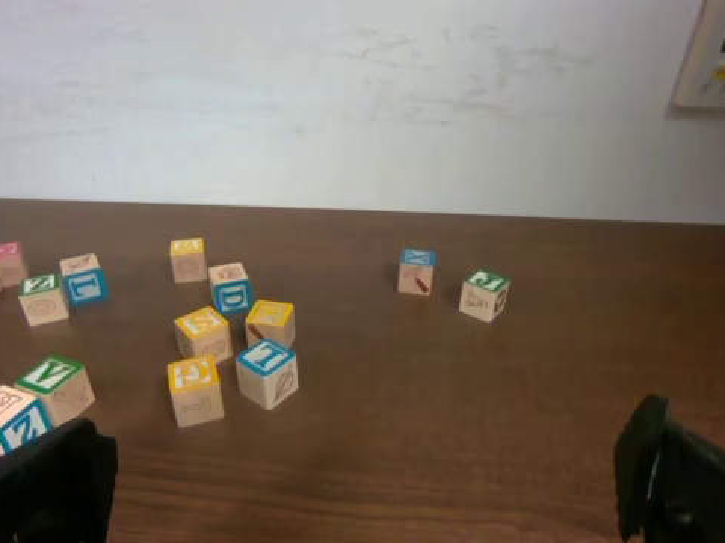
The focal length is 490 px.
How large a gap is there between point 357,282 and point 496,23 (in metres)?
0.313

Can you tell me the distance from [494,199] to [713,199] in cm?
26.6

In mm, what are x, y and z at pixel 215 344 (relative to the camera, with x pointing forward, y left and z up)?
(354, 108, -54)

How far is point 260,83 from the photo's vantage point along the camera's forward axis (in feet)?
1.811

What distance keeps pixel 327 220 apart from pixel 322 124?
11.4cm

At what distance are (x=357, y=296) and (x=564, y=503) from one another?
23.8 centimetres

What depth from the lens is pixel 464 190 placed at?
614mm

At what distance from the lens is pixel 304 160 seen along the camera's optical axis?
597 millimetres

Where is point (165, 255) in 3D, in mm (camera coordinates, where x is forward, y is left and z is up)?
(508, 208, 17)

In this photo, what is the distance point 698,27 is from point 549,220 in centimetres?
24.5

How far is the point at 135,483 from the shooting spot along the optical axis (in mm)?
273

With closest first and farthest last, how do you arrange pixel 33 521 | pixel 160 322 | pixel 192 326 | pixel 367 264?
pixel 33 521 → pixel 192 326 → pixel 160 322 → pixel 367 264

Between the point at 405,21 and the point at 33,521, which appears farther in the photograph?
the point at 405,21

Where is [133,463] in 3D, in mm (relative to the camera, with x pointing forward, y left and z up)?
(284, 136, -114)

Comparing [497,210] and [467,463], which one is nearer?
[467,463]

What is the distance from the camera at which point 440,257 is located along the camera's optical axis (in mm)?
526

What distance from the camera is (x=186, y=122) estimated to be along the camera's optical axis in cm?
57.4

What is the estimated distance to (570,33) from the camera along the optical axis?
52.5 cm

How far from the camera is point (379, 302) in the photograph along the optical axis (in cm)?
44.6

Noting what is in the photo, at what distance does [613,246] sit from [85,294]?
1.806ft

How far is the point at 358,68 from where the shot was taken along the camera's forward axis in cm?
54.3

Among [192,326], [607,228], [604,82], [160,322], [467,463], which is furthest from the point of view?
[607,228]
